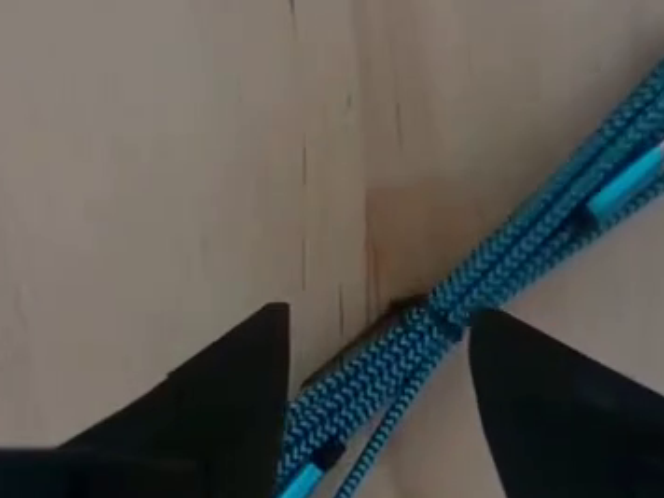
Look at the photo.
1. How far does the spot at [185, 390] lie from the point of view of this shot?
7.2 centimetres
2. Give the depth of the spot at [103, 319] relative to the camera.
15.7 centimetres
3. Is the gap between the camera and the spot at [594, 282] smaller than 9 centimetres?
No
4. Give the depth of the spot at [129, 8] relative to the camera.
14.0 centimetres
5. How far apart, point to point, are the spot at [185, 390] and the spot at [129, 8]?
10.4 centimetres
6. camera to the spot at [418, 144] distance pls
14.1 centimetres
